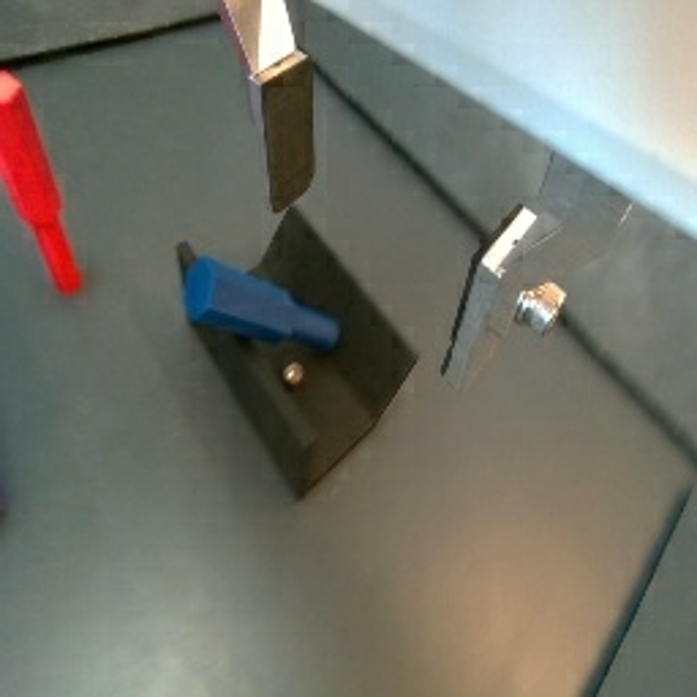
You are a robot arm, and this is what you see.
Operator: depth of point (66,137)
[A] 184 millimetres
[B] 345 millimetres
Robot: [B]
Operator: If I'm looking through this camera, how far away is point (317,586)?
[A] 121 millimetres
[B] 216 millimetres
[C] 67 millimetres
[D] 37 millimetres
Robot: [B]
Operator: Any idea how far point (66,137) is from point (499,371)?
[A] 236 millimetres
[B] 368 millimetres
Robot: [B]
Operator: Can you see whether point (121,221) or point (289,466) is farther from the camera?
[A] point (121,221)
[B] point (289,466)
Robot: [A]
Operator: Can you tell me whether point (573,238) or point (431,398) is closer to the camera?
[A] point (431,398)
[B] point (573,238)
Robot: [B]
